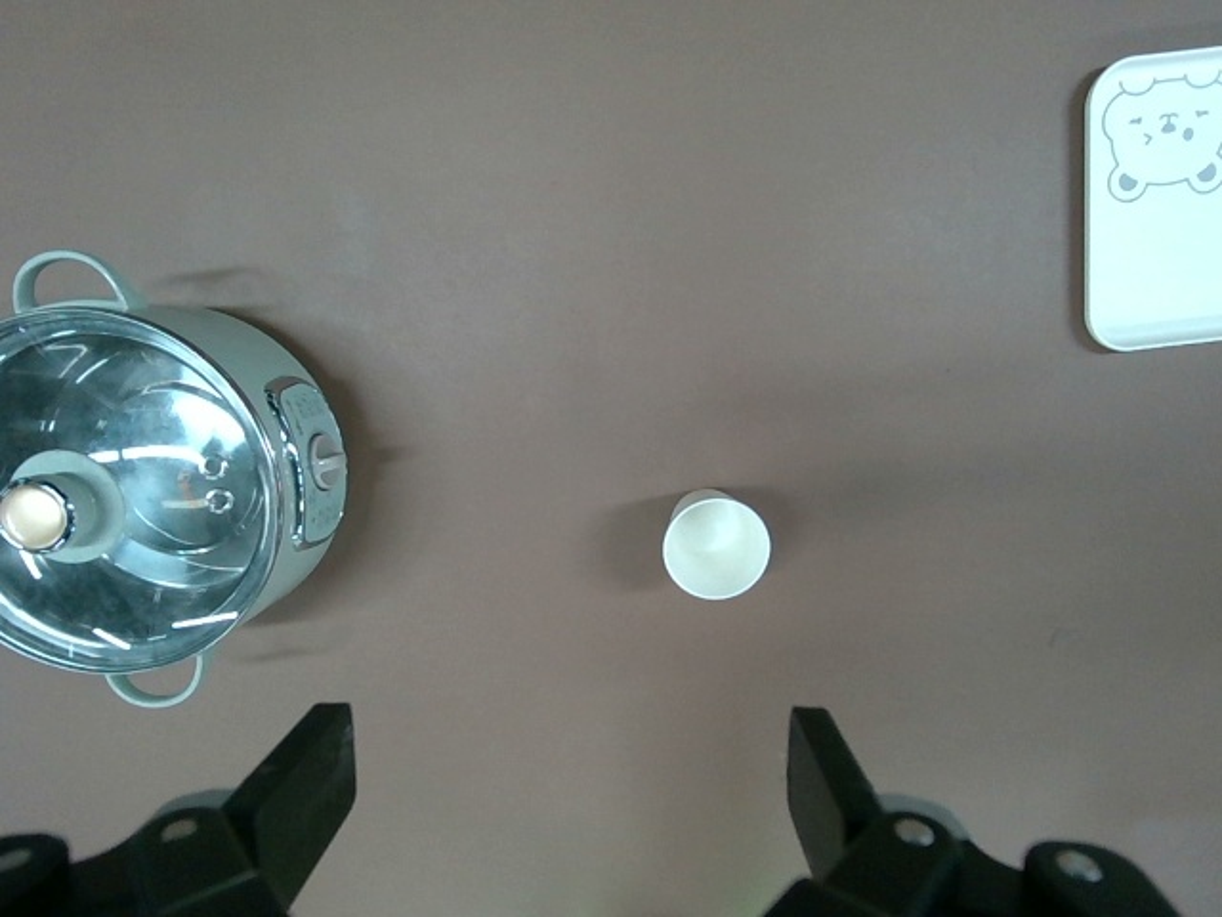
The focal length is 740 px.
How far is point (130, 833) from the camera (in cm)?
66.2
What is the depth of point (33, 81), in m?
0.56
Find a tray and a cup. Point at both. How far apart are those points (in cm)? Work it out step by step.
Tray: at (1156, 104), depth ≈ 56.8 cm
Cup: at (715, 545), depth ≈ 53.3 cm
Difference across the image ≈ 48.3 cm
Depth difference = 56.8 - 53.3 = 3.5 cm
Total distance = sqrt(difference across the image^2 + depth difference^2) = sqrt(48.3^2 + 3.5^2) = 48.4 cm
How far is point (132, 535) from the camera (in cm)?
54.8
